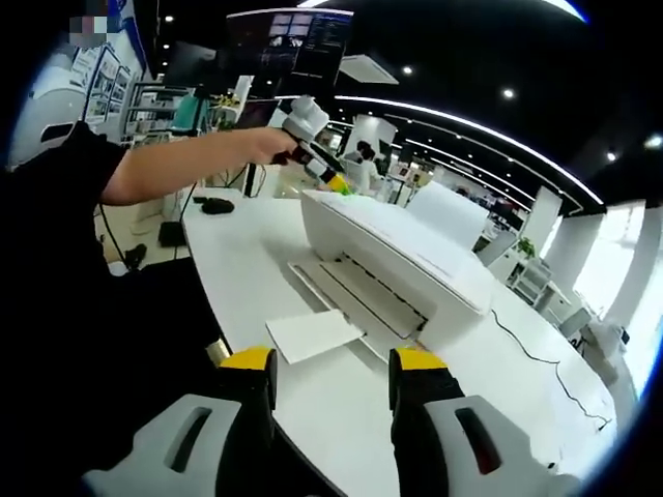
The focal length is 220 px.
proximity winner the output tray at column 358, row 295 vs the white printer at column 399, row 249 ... white printer
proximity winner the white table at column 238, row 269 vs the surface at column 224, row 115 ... white table at column 238, row 269
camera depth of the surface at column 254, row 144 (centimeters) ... 31.8
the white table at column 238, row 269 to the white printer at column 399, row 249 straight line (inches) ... 11.4
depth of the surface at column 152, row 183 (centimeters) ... 25.5
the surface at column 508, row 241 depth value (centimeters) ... 101.9
